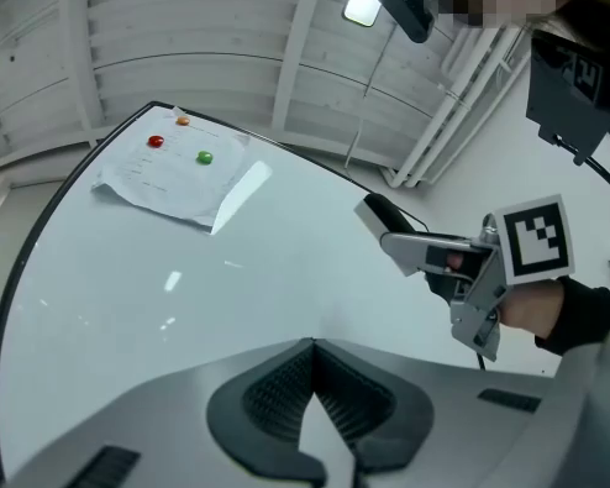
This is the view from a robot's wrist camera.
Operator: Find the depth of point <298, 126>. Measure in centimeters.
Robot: Roughly 147.5 cm.
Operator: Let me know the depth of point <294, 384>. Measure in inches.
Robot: I'd say 3.0 in.
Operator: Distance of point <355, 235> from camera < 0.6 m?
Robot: yes
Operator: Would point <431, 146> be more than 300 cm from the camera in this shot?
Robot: no
